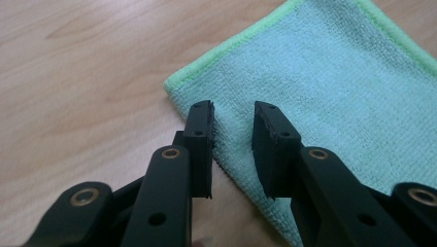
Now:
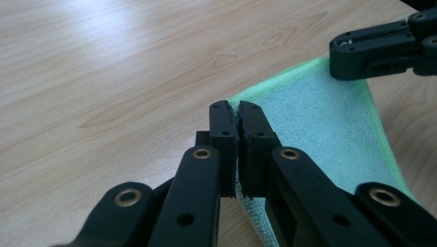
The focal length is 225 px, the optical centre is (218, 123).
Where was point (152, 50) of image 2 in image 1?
out of view
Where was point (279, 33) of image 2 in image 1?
out of view
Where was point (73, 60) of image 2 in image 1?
out of view
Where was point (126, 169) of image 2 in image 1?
[106, 88]
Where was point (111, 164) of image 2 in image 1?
[88, 82]
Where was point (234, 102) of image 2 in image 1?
moved
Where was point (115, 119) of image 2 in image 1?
[92, 28]
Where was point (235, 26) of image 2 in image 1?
out of view
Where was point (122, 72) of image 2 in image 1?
out of view
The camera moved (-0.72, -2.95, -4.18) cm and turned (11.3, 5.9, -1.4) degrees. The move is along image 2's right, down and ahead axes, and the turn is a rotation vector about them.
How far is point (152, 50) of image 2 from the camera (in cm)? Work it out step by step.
Match in image 1: out of view, so can't triangulate
Estimated depth ≈ 21.7 cm
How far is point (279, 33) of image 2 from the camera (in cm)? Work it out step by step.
Match in image 1: out of view, so can't triangulate
Estimated depth ≈ 26.3 cm
